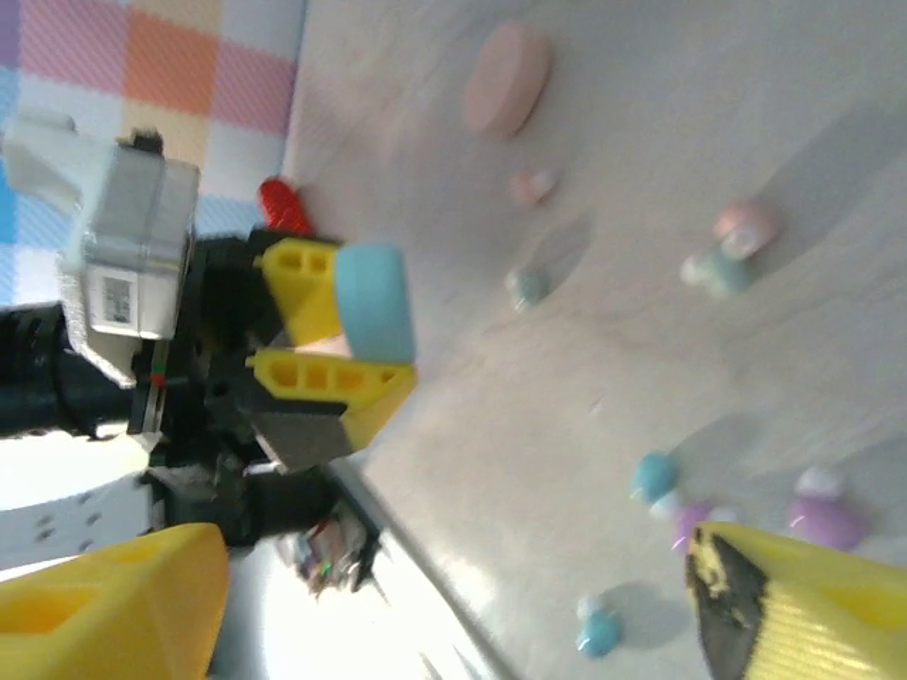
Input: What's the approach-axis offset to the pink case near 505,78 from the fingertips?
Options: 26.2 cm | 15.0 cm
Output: 26.2 cm
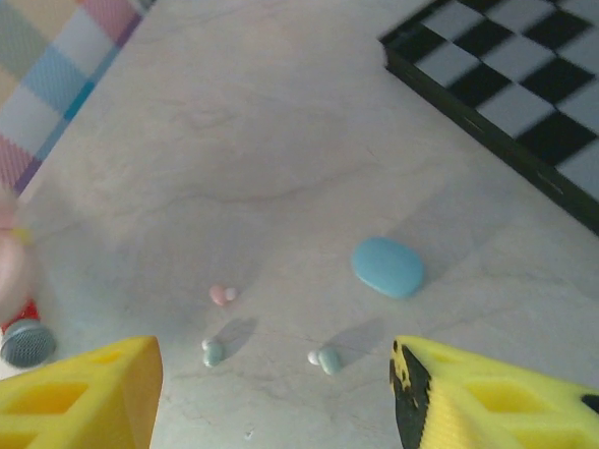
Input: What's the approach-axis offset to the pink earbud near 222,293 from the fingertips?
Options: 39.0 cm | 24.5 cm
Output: 24.5 cm
